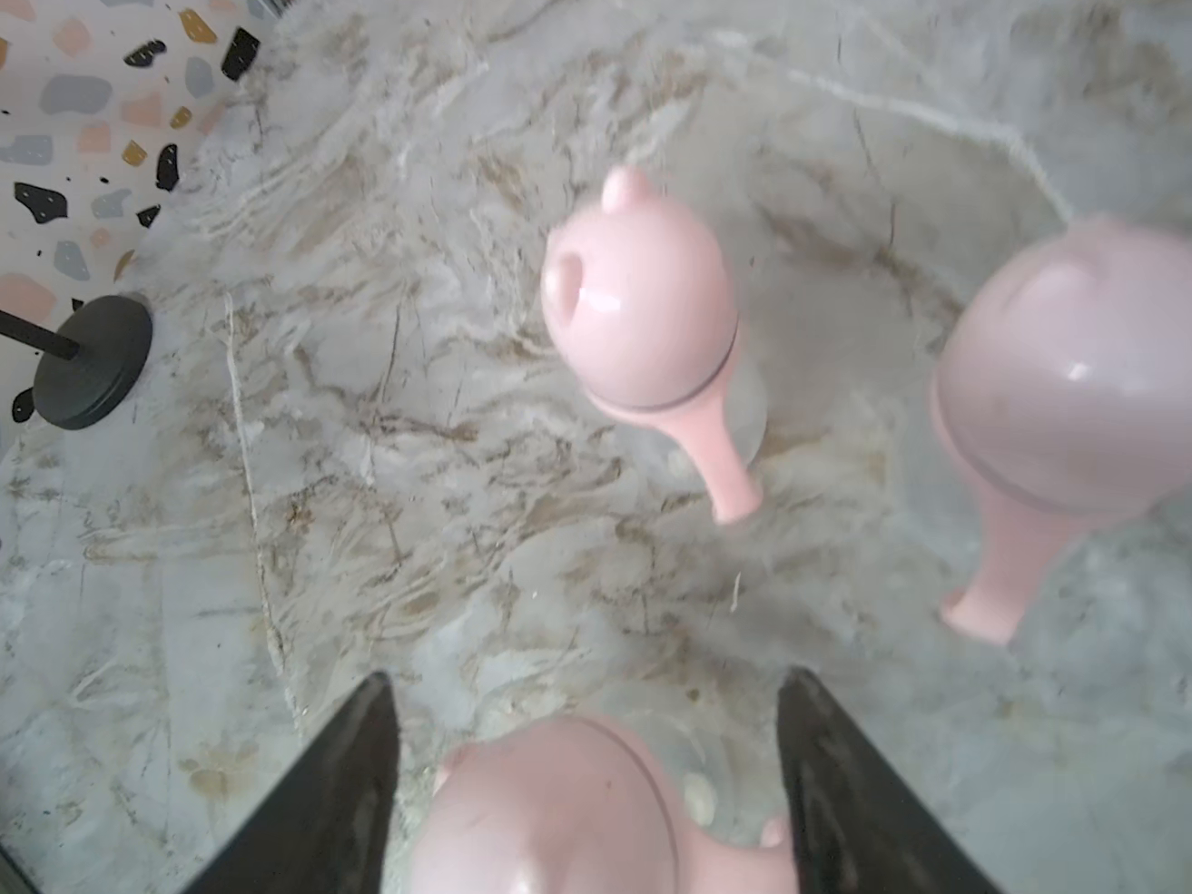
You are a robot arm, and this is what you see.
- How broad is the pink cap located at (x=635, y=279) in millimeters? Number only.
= 71
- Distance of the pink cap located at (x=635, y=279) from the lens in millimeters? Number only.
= 185
